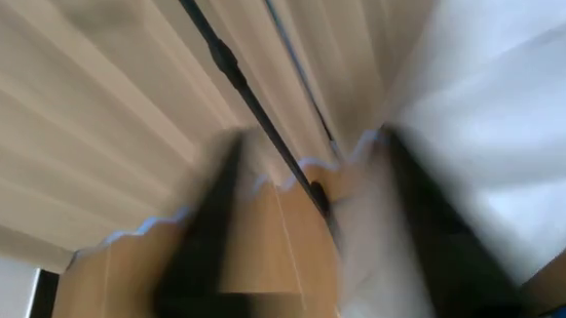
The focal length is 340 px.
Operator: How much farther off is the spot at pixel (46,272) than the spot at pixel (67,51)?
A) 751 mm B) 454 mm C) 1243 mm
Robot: A)
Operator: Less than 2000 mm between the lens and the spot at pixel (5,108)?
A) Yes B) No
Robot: A)
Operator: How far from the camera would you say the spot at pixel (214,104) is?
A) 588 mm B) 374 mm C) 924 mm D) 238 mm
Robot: C)
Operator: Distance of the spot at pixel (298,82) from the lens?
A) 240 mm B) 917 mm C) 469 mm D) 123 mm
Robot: B)
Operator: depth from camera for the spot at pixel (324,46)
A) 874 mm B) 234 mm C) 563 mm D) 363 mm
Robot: A)
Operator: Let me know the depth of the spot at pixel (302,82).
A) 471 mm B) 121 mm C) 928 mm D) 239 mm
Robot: C)
